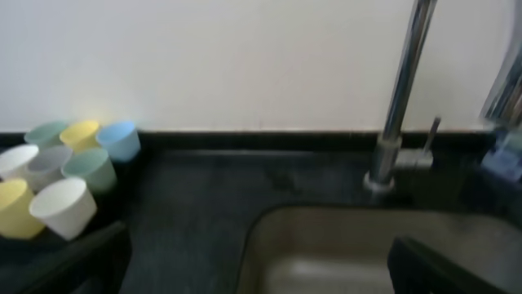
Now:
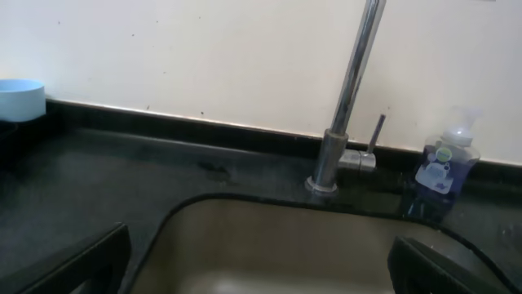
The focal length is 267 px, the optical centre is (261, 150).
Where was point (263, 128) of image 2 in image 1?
[317, 128]
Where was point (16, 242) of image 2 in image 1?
[156, 261]
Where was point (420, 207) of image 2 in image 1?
[485, 196]
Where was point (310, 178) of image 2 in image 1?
[367, 175]
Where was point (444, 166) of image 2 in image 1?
[514, 154]
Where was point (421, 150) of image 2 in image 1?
[489, 129]
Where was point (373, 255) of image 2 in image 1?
[431, 246]
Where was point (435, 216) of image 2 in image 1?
[499, 206]
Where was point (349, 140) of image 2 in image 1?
[405, 129]
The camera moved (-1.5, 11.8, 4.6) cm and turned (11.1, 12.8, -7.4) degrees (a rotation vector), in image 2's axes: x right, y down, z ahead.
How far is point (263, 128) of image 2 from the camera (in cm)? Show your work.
Same point in image 1: (317, 128)
Lens distortion: small
Corrected for the turn = (317, 128) rotated by (-11.1, -12.8, 7.4) degrees = (256, 183)
Parallax in y = 183 - 128 = 55 px
Pixels from centre = 183 - 150 = 33 px
Depth = (focal length × move down - pixels from centre × move ahead) / parallax = (267 × 11.8 - 33 × 4.6) / 55 = (3150.6 - 151.8) / 55 = 2998.8 / 55 = 54.5 cm
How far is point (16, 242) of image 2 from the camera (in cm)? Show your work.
Same point in image 1: (156, 261)
Lens distortion: small
Corrected for the turn = (156, 261) rotated by (-11.1, -12.8, 7.4) degrees = (39, 326)
Parallax in y = 326 - 242 = 84 px
Pixels from centre = 326 - 150 = 176 px
Depth = (focal length × move down - pixels from centre × move ahead) / parallax = (267 × 11.8 - 176 × 4.6) / 84 = (3150.6 - 809.6) / 84 = 2341 / 84 = 27.9 cm
